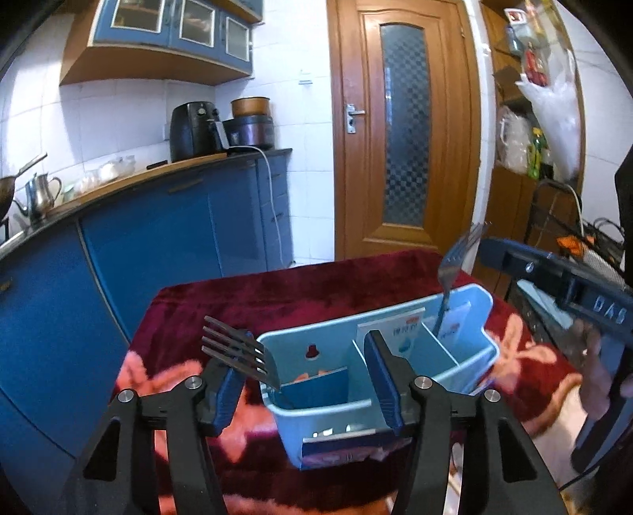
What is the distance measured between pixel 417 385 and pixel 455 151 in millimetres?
1462

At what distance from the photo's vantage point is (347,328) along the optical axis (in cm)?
16.1

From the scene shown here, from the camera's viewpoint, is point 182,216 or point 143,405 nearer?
point 143,405

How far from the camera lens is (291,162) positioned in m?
1.387

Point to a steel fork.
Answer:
(237, 353)

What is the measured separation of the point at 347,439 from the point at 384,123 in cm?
142.5

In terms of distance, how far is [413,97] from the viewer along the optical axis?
39.87 inches

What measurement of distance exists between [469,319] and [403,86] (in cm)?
137.7

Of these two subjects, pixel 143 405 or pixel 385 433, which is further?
pixel 385 433

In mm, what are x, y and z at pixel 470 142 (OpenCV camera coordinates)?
(896, -725, 1024)

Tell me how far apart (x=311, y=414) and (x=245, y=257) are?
1.029 metres

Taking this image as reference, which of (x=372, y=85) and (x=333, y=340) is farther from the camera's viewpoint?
(x=372, y=85)

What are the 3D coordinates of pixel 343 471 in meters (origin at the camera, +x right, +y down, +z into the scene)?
(0.026, 0.163, 0.150)

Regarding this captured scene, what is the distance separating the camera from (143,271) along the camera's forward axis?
1.748 feet

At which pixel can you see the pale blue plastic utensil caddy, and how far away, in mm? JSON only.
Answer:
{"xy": [340, 413], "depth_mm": 101}

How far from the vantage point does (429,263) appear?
445 millimetres

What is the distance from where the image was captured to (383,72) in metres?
0.974

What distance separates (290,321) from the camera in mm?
320

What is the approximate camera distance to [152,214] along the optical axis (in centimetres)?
53.8
